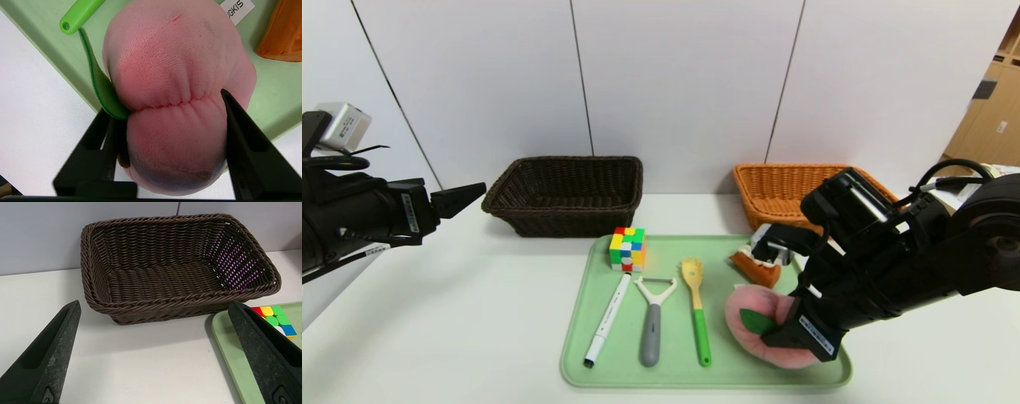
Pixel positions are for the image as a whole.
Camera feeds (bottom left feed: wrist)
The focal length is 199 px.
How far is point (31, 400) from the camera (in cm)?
6.2
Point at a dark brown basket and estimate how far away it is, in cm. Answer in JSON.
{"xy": [157, 273], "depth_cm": 42.3}
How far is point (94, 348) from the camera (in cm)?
33.5
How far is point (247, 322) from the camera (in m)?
0.10
